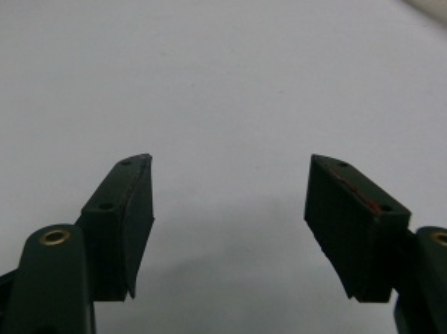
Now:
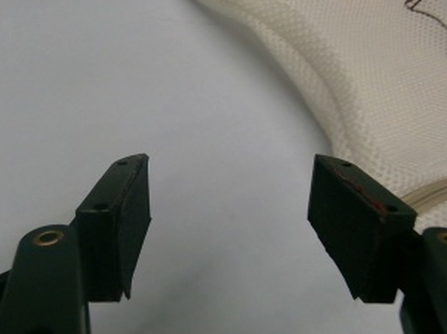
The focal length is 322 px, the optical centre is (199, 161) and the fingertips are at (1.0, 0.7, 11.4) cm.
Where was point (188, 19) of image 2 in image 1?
[422, 24]
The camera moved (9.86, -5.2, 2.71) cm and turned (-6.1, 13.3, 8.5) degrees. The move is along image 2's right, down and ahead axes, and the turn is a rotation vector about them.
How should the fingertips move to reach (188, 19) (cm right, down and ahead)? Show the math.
Same point in image 1: (422, 24)
Lens distortion: small
Without the rotation = (422, 24) rotated by (6.1, -13.3, -8.5) degrees = (311, -25)
Parallax in x = 311 − 188 = 123 px
Pixels from centre = 311 − 199 = 112 px
Depth = (focal length × move right − pixels from centre × move ahead) / parallax = (322 × 9.86 − 112 × 2.71) / 123 = (3174.92 − 303.52) / 123 = 2871.4 / 123 = 23.3 cm
Right of the camera = (x − centre x) × depth / focal length = (188 − 199) × 23.3 / 322 = -0.8 cm
Down from the camera = (y − centre y) × depth / focal length = (19 − 161) × 23.3 / 322 = -10.3 cm
Offset = (right, down, depth) − fingertips = (-0.8, -10.3, 23.3) − (1.0, 0.7, 11.4) = (-1.8, -11.0, 11.9) cm
Between the fingers? no
